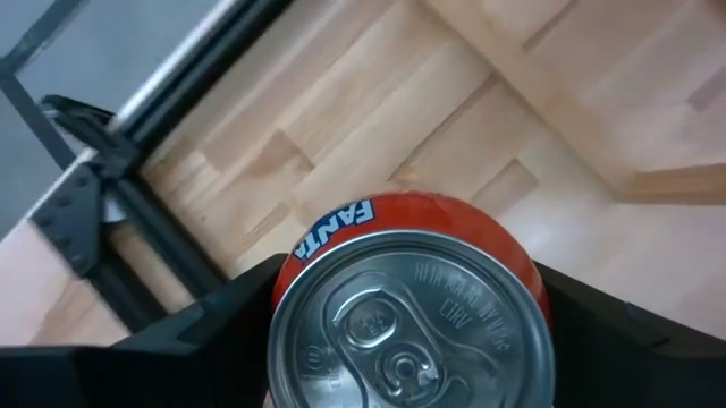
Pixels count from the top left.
Find the distance between the orange Fanta can at x=411, y=329 and the camera. Reply in plain English.
The z-distance from the camera to the orange Fanta can at x=411, y=329 is 0.073m.
Compute the norm of the vector from the orange Fanta can at x=411, y=329 to the spot at pixel x=394, y=244. Reply in plain English.
The orange Fanta can at x=411, y=329 and the spot at pixel x=394, y=244 sit about 0.017m from each other.
For the spot at pixel x=520, y=355 and the spot at pixel x=551, y=167, whose distance to the camera is larger? Reply in plain English.
In terms of distance to the camera, between the spot at pixel x=520, y=355 and the spot at pixel x=551, y=167 the larger belongs to the spot at pixel x=551, y=167.
Determine whether the spot at pixel x=418, y=153 is located at a distance greater than 0.6m from the camera.
No
